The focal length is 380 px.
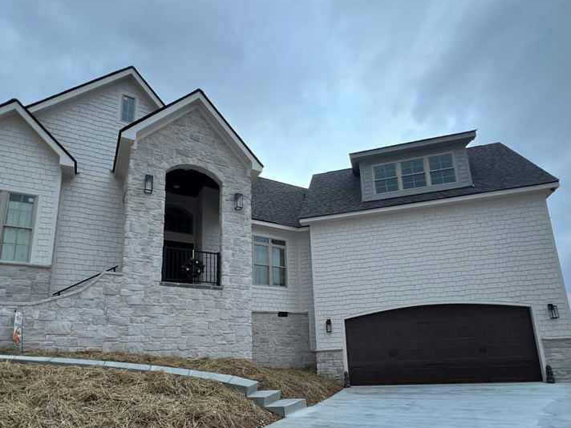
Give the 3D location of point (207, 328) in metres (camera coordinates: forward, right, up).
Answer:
(9.31, -1.93, -2.83)

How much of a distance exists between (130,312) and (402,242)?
7.87 meters

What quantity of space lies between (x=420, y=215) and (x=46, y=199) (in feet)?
34.0

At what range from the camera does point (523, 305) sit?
10.3 m

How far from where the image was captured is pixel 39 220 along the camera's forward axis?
910cm

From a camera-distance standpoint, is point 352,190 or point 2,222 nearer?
point 2,222

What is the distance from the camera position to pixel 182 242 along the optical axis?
12868 mm

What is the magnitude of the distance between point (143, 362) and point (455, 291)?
8.46 m

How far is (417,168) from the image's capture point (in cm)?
1283

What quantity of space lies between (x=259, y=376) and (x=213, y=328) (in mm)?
2137

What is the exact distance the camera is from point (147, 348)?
8483mm

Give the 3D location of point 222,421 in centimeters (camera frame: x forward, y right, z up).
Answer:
(464, -78, -258)

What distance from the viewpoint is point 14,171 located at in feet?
30.2

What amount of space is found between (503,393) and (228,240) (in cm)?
742

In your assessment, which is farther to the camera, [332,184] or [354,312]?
[332,184]

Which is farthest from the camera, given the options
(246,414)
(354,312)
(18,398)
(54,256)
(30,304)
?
(354,312)

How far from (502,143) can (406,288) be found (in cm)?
703

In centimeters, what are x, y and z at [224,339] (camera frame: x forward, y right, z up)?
(946, -152, -317)

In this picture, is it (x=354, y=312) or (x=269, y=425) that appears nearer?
(x=269, y=425)

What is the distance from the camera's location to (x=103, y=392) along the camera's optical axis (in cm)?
470

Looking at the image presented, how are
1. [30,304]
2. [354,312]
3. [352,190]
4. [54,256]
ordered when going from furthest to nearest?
1. [352,190]
2. [354,312]
3. [54,256]
4. [30,304]

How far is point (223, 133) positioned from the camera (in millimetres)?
11397

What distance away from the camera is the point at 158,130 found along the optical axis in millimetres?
10377
